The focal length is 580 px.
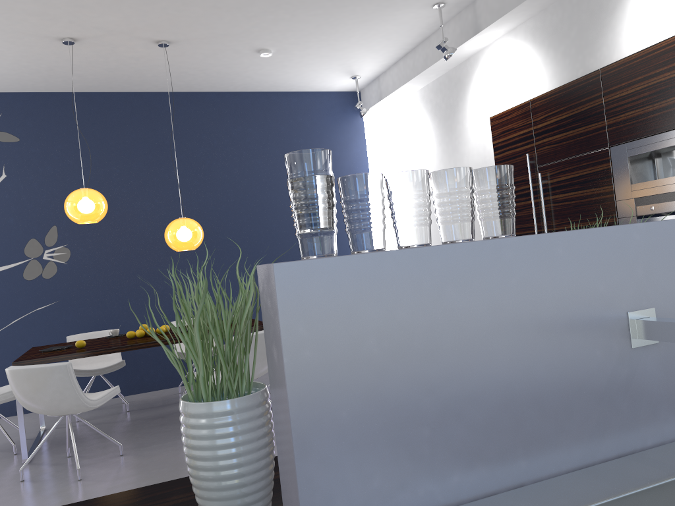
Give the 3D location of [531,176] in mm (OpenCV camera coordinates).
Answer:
(1738, -681, 5232)

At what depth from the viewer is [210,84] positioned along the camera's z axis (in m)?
6.90

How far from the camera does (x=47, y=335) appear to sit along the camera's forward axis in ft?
21.0

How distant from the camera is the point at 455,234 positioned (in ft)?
3.06

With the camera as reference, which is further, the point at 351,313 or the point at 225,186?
the point at 225,186

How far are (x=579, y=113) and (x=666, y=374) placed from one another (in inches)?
160

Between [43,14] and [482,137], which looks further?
[482,137]

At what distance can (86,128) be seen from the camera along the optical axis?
21.8ft

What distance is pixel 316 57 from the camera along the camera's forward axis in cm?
638

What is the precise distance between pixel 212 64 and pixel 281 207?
6.40ft

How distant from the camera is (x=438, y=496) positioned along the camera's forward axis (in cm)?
87

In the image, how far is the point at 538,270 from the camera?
0.95m

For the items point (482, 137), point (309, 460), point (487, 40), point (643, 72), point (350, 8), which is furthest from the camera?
point (482, 137)

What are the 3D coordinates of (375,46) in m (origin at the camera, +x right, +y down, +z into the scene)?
(0.40, -2.21, 6.24)

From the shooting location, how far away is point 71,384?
13.0ft

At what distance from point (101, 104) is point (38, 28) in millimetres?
1811

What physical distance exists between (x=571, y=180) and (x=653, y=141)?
0.82m

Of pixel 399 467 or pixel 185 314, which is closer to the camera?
pixel 399 467

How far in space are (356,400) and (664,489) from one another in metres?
0.49

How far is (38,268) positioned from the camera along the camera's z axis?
6.41 meters

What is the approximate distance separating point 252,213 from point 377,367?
6567 mm

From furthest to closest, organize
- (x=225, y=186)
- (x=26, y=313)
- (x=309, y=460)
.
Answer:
1. (x=225, y=186)
2. (x=26, y=313)
3. (x=309, y=460)

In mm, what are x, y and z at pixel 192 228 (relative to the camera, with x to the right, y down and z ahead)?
(-1329, -221, 5369)
